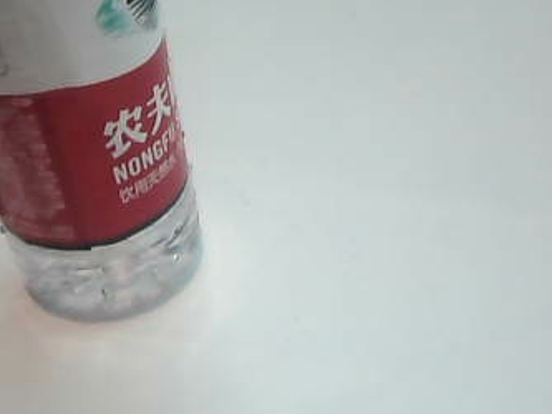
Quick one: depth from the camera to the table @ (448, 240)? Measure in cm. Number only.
25.8

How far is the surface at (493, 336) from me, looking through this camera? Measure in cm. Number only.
22.7

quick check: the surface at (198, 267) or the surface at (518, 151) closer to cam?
surface at (198, 267)

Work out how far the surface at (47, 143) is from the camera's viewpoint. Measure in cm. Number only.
18.7

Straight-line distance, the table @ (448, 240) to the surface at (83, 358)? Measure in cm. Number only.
12.5

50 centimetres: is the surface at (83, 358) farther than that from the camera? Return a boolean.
False

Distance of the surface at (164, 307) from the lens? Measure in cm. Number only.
24.1

